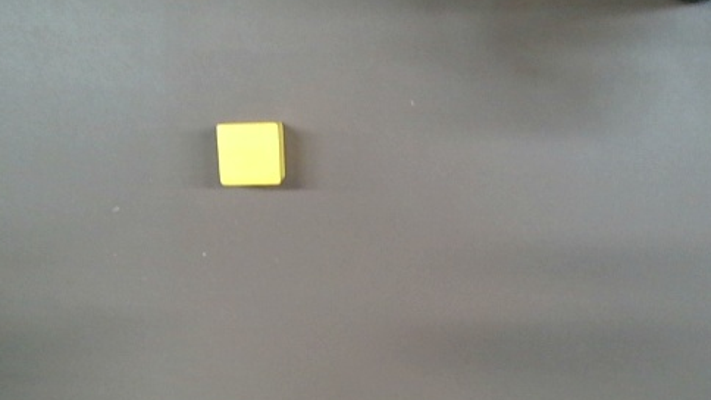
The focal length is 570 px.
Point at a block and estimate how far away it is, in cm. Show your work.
Location: (251, 155)
Edge pixels: (215, 156), (286, 153)
Apparent size = sqrt((286 - 215)^2 + (156 - 153)^2) = 71 px
Real size: about 5.7 cm
Depth = focal length * real size / apparent size = 570 * 5.7 / 71 = 45.8 cm
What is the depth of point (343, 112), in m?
0.500
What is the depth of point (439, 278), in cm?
53.6
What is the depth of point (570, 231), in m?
0.525
